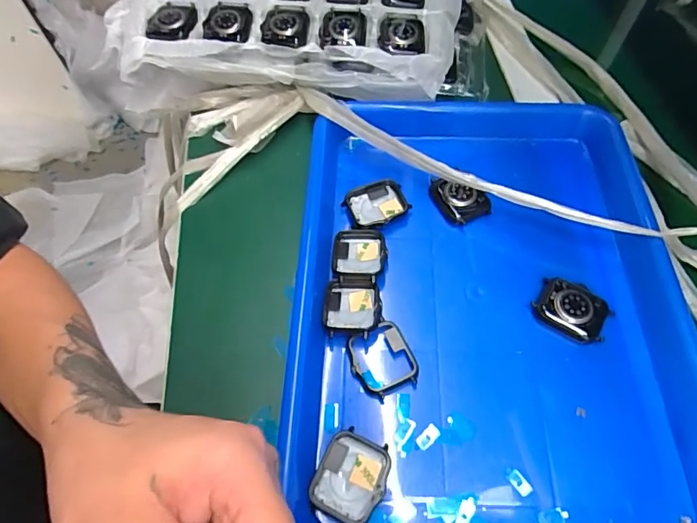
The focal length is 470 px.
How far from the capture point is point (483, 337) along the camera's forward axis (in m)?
0.313

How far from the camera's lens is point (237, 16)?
39.4 cm

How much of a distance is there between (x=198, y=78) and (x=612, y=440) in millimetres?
410

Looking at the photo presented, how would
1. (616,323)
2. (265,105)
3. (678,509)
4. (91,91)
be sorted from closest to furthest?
1. (678,509)
2. (616,323)
3. (265,105)
4. (91,91)

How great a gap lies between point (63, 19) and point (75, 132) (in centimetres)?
28.1

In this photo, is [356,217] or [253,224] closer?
[356,217]

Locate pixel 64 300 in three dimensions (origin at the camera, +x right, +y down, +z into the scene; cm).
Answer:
(-17.4, 2.3, 29.2)

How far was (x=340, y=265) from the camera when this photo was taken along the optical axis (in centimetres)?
34.2

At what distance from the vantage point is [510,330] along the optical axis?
1.033 feet

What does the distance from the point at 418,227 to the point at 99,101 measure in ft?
4.283

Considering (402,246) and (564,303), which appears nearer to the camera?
(564,303)

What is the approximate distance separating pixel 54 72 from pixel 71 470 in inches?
53.10

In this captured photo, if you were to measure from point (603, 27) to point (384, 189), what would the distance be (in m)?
0.822

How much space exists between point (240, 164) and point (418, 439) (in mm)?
261

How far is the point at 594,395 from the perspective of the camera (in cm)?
29.4

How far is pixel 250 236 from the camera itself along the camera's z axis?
41.2 centimetres

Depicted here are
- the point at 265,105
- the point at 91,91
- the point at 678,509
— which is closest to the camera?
the point at 678,509

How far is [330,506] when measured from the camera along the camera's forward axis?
263 mm

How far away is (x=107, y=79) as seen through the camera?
137.2 centimetres

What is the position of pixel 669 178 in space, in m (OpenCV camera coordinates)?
(0.268, -0.069, 0.381)

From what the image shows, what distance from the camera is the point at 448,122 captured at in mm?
394

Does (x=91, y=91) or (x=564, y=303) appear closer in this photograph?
(x=564, y=303)

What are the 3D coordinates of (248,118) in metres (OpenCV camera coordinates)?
(-0.085, -0.121, 0.397)
